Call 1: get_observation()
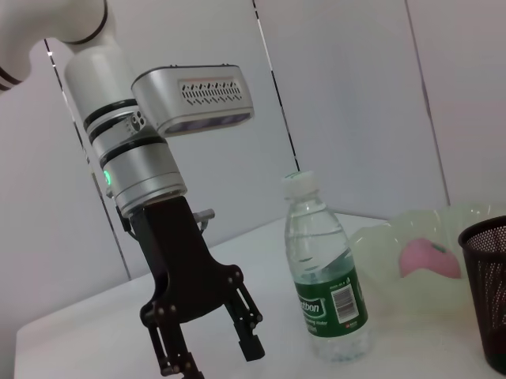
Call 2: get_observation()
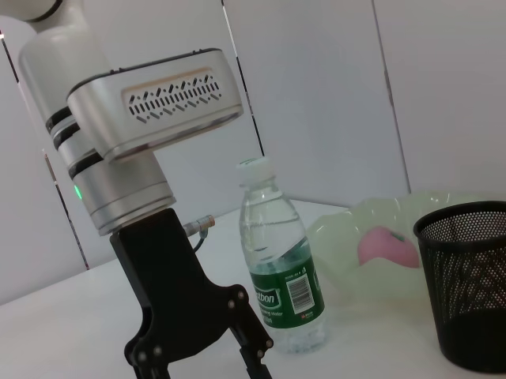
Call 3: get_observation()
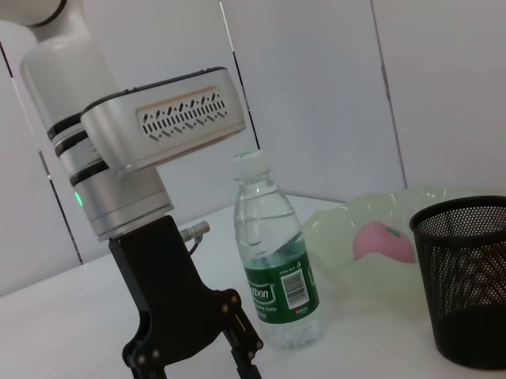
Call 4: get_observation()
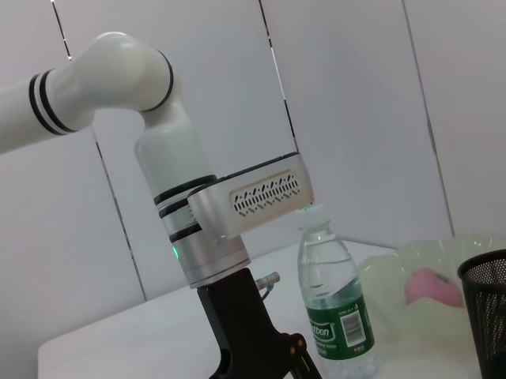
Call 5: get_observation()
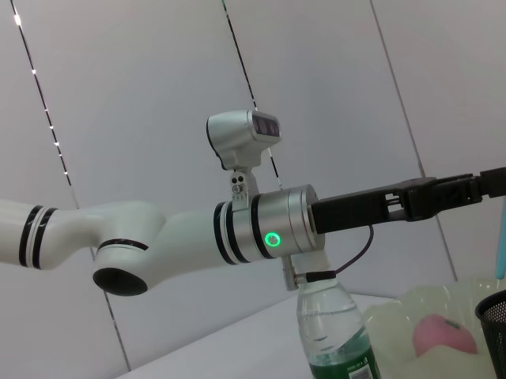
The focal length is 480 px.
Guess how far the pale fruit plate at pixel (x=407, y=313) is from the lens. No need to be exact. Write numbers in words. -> sixty-one centimetres
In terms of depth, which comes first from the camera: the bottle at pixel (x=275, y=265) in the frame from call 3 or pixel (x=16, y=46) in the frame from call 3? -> the bottle at pixel (x=275, y=265) in the frame from call 3
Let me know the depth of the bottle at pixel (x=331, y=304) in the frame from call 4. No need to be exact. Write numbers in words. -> forty-seven centimetres
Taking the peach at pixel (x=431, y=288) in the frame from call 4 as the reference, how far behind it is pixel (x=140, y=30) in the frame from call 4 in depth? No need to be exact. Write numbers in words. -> forty centimetres
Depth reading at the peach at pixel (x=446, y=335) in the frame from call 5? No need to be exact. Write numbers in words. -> fifty-one centimetres
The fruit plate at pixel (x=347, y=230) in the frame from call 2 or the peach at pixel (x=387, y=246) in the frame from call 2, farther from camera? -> the fruit plate
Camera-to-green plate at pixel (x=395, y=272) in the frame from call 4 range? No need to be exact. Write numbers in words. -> sixty-five centimetres
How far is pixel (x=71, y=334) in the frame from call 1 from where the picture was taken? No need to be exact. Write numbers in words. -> seventy-three centimetres
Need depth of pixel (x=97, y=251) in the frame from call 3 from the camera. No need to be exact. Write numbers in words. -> ninety-one centimetres
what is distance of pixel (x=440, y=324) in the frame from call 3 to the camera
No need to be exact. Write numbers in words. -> thirty-six centimetres
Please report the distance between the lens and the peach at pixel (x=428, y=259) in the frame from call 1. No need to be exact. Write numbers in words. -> fifty-two centimetres
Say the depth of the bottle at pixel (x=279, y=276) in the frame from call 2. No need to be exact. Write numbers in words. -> forty-two centimetres
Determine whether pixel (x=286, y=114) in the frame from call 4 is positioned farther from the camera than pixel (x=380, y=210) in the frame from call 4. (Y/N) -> Y
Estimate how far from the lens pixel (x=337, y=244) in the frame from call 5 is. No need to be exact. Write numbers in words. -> ninety-four centimetres
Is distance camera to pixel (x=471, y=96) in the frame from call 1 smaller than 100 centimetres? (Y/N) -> Y
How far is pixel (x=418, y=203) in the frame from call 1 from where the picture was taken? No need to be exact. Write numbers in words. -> seventy-six centimetres
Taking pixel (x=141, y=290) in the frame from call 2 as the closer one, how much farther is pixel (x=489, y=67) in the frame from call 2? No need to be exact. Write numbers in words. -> twenty-three centimetres
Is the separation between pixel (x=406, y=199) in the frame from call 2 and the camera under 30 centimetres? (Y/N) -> N
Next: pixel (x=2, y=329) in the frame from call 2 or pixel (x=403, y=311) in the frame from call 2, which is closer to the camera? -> pixel (x=403, y=311) in the frame from call 2
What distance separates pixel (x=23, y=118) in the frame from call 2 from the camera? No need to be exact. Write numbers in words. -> eighty-four centimetres
